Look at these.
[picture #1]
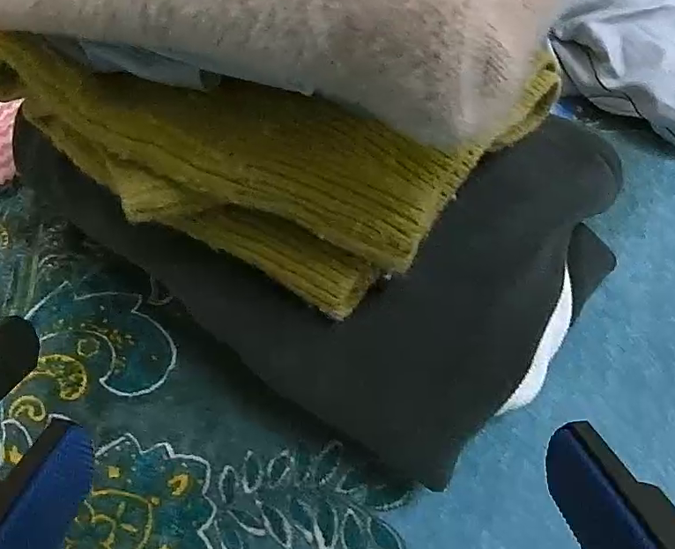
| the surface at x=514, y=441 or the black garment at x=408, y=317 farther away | surface at x=514, y=441 |
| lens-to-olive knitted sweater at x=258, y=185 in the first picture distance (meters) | 0.19 |
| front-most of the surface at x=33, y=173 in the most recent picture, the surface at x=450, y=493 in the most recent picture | surface at x=450, y=493 in the most recent picture |
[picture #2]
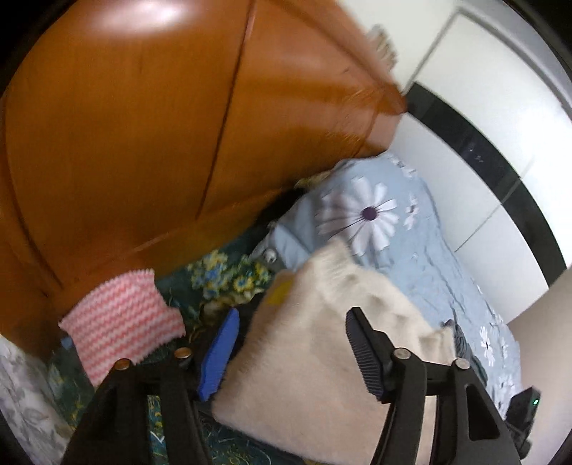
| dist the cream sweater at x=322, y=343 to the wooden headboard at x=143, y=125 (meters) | 0.28 |
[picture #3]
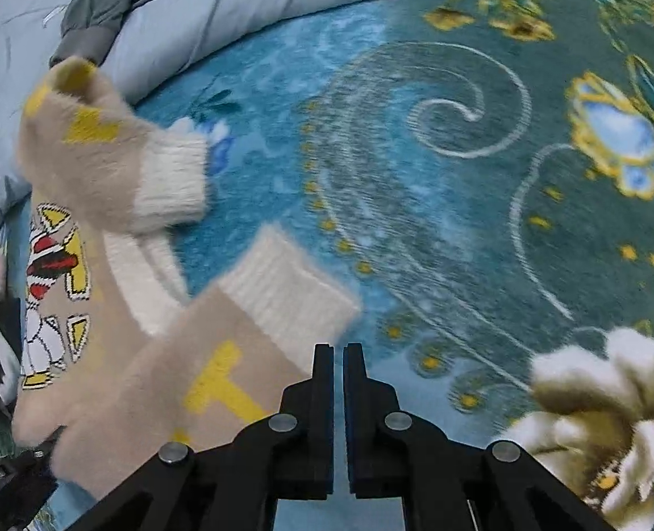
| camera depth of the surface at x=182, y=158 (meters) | 0.22 |
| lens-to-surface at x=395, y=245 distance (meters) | 0.19 |
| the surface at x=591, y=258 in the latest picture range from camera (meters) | 0.14 |
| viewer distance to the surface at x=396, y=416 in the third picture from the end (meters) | 0.21 |
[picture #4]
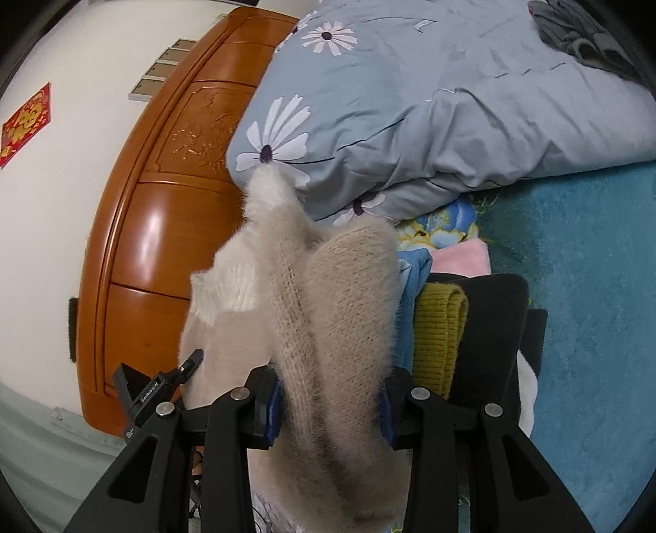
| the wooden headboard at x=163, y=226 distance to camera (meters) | 0.50 |
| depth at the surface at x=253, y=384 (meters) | 0.09 |
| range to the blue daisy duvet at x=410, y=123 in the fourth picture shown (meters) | 0.27 |
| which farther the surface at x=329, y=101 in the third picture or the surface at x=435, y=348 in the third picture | surface at x=329, y=101 in the third picture |
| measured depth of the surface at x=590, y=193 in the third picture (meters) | 0.15 |
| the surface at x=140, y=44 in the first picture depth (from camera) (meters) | 0.17 |
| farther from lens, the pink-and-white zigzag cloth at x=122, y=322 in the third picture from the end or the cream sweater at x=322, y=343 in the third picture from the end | pink-and-white zigzag cloth |
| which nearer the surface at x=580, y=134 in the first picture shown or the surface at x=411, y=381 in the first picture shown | surface at x=411, y=381 in the first picture shown |
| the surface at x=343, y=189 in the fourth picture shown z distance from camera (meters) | 0.39 |
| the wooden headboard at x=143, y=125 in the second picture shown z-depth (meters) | 0.17 |
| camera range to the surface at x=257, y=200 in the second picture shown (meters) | 0.49 |
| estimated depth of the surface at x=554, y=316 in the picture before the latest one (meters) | 0.15 |
